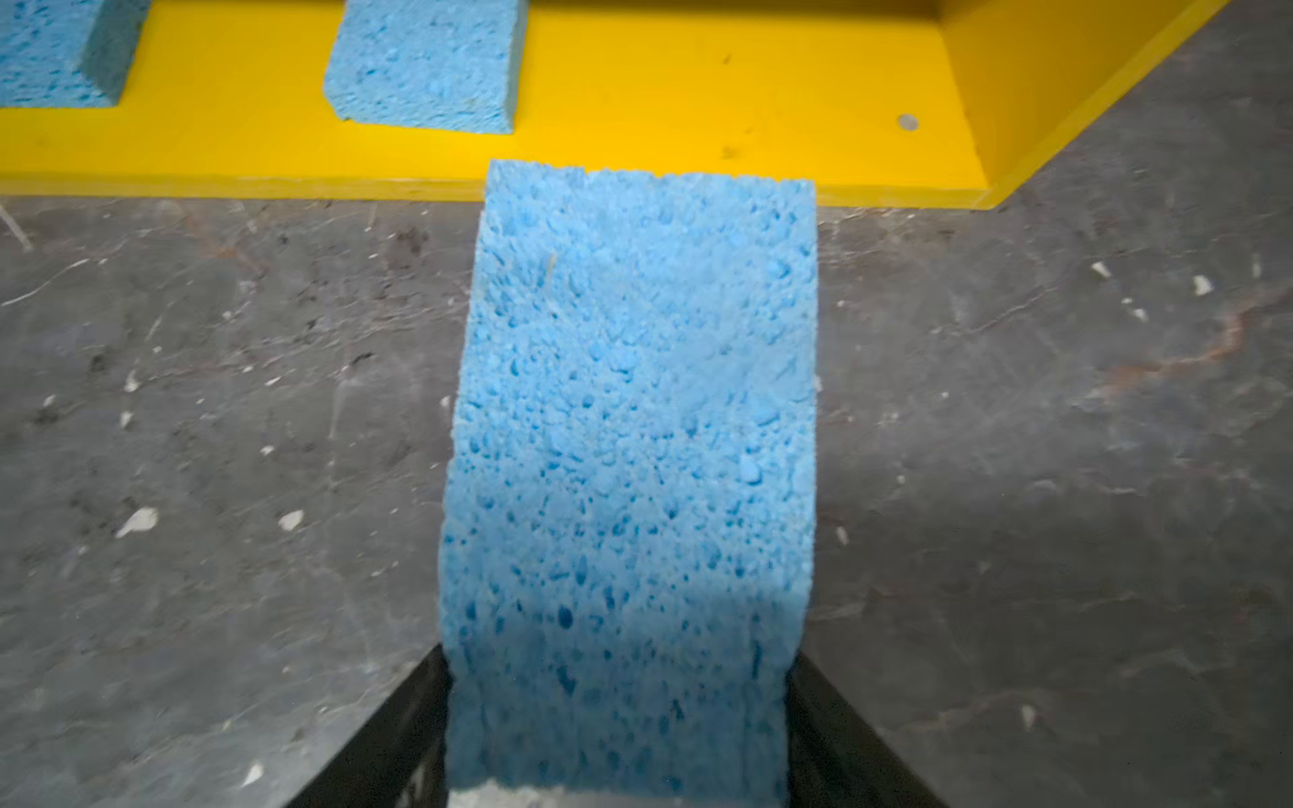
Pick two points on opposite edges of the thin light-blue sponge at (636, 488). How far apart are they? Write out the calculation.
Physical span ≈ 6.9 cm
Edges: (448, 483), (815, 494)
Span in pixels = √((815 − 448)² + (494 − 483)²) = 367 px
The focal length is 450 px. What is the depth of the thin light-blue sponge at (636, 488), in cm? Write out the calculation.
Depth = focal length × physical span / span in pixels = 450 × 6.9 / 367 = 8.5 cm
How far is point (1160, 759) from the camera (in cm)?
15.4
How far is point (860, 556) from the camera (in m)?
0.168
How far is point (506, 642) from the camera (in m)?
0.079
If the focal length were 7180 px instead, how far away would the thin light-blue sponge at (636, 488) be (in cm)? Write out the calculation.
Depth = focal length × physical span / span in pixels = 7180 × 6.9 / 367 = 135.0 cm
